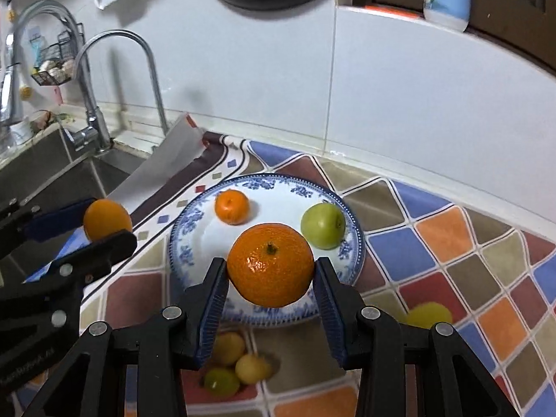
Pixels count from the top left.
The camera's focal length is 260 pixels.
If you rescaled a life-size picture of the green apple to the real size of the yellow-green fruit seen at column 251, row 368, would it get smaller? yes
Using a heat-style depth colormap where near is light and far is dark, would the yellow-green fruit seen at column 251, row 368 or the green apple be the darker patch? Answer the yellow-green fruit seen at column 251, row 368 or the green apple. the green apple
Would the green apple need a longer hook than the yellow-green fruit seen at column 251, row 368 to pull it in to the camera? yes
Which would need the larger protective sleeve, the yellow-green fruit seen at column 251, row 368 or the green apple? the green apple
